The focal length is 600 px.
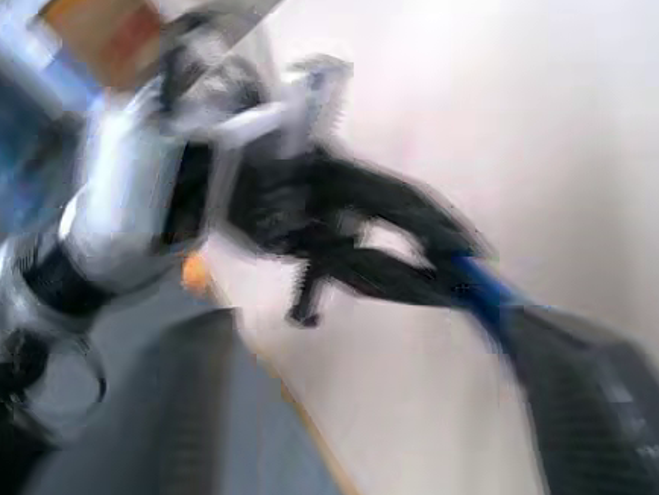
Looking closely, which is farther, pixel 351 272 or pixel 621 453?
pixel 351 272

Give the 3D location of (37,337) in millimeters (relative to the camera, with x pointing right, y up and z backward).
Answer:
(-154, -48, -316)

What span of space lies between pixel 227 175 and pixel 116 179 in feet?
0.129

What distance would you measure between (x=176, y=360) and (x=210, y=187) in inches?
5.64

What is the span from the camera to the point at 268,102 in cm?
23.1

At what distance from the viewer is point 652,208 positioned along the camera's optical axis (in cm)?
27.4

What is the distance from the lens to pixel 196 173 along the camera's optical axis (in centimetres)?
20.4

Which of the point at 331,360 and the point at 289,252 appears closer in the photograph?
the point at 289,252

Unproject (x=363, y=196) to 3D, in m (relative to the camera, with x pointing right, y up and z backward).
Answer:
(0.012, 0.018, -0.217)

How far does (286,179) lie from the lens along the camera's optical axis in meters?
0.229

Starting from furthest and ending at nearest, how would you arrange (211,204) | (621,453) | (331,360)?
(331,360), (211,204), (621,453)

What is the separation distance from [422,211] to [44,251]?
0.199 metres

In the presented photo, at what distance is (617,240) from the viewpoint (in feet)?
0.902

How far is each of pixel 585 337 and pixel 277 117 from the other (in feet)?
0.551

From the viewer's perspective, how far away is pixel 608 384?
0.067 meters

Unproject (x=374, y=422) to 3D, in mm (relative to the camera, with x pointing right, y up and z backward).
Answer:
(22, -88, -297)

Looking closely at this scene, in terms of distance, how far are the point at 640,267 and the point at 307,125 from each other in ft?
0.517

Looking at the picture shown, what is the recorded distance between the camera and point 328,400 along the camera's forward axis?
32.3 centimetres

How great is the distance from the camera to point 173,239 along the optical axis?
223 millimetres

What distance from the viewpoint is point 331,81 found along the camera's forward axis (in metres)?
0.232

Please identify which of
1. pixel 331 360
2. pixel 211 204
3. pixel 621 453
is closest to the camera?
pixel 621 453

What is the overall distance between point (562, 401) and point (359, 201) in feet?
0.494
